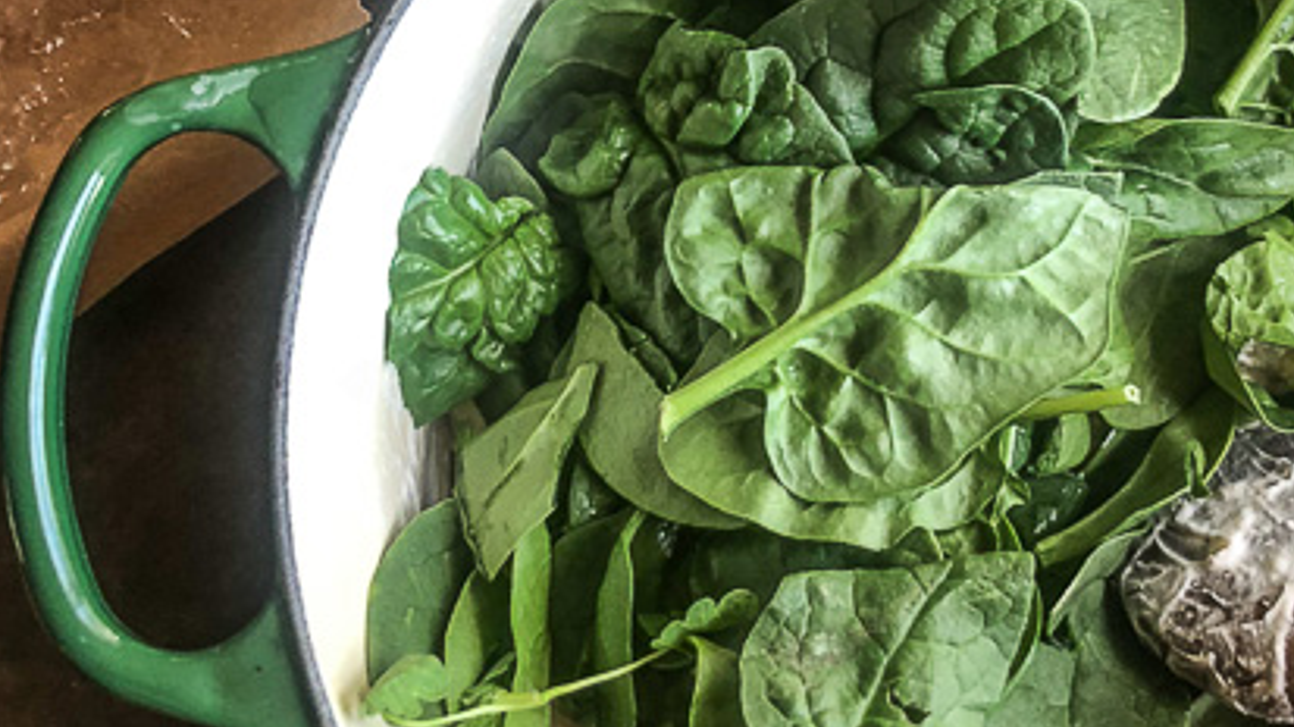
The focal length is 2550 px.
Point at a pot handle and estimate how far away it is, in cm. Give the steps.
Pixel: (39, 390)
Endpoints: (126, 697), (177, 76)
Size in the image = sqrt((177 - 126)^2 + (697 - 76)^2) = 623 px
Actual size: about 10.3 cm
Distance from the camera = focal length * actual size / size in the image = 2550 * 10.3 / 623 = 42.2 cm
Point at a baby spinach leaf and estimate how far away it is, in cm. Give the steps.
Pixel: (885, 314)
Endpoints: (697, 308), (1110, 299)
Size in the image = sqrt((1110 - 697)^2 + (308 - 299)^2) = 413 px
Actual size: about 6.8 cm
Distance from the camera = focal length * actual size / size in the image = 2550 * 6.8 / 413 = 42.0 cm
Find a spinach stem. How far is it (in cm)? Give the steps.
Pixel: (772, 346)
Endpoints: (659, 427), (928, 220)
Size in the image = sqrt((928 - 659)^2 + (427 - 220)^2) = 339 px
Actual size: about 5.6 cm
Distance from the camera = focal length * actual size / size in the image = 2550 * 5.6 / 339 = 42.1 cm
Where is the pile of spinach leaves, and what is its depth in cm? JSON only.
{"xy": [935, 336], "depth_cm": 41.7}
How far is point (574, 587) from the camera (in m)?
0.457
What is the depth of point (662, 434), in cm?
42.4
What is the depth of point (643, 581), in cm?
45.5
